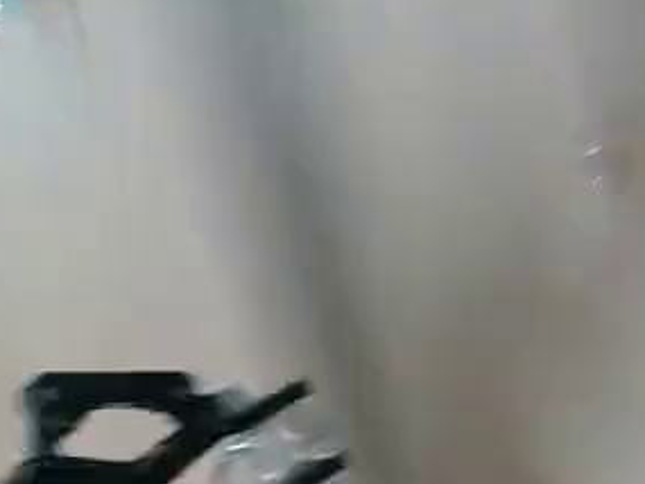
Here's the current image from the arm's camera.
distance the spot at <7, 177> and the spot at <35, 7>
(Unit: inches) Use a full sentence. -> Between the spot at <7, 177> and the spot at <35, 7>, the distance is 6.0 inches.
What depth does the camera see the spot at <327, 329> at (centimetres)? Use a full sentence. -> In camera coordinates, the spot at <327, 329> has a depth of 59.8 centimetres.
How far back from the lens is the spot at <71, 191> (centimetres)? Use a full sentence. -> The z-distance from the camera to the spot at <71, 191> is 76.2 centimetres.
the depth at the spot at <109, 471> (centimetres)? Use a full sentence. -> Relative to the camera, the spot at <109, 471> sits at a depth of 32.7 centimetres.
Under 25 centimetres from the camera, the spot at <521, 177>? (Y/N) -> N
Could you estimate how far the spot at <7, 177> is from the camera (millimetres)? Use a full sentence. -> The spot at <7, 177> sits 821 millimetres from the camera.
